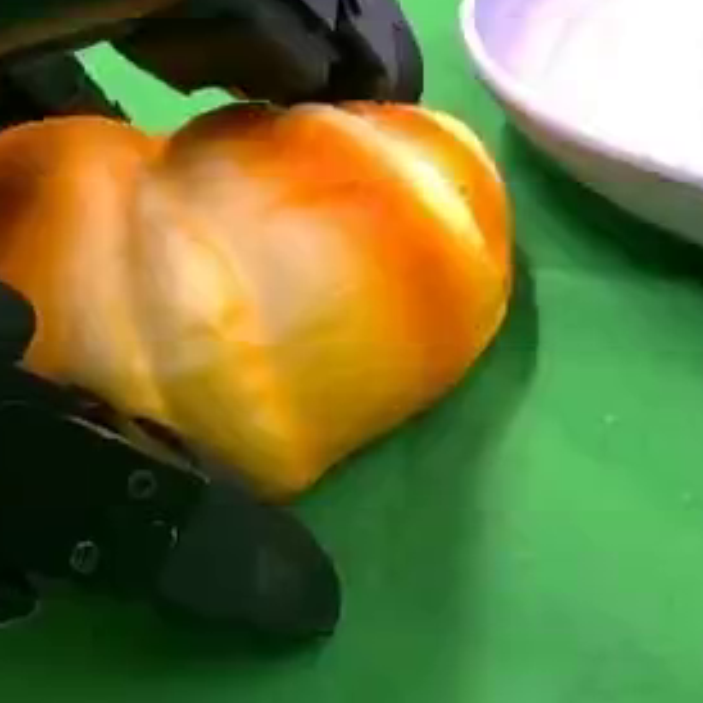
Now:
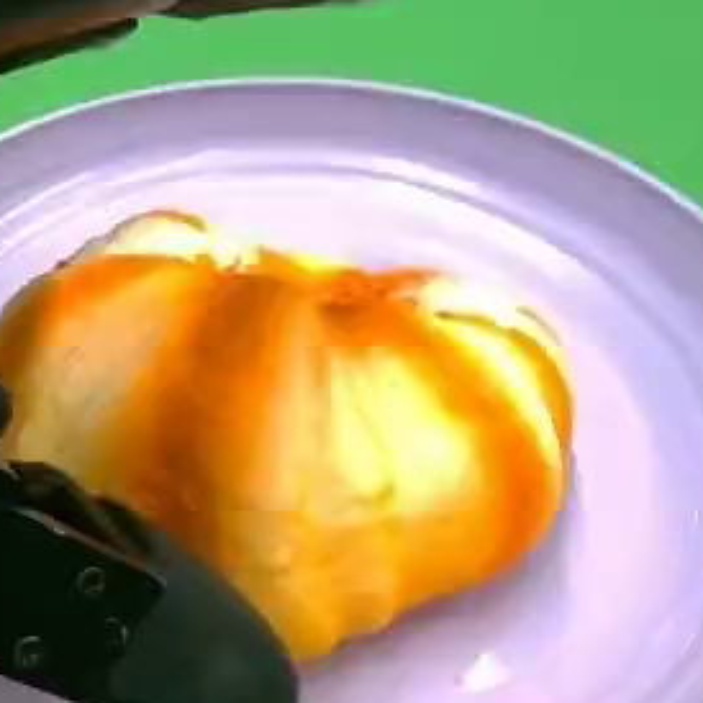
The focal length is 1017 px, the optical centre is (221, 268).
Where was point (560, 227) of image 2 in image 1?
out of view
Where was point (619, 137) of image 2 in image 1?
out of view
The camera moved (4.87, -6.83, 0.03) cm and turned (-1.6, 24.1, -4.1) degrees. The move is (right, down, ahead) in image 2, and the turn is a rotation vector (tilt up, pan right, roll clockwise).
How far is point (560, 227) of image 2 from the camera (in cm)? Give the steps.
Same point in image 1: out of view, so can't triangulate
Depth by eye: about 26.3 cm
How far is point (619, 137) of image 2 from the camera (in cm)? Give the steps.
Same point in image 1: out of view, so can't triangulate
Depth by eye: about 32.3 cm
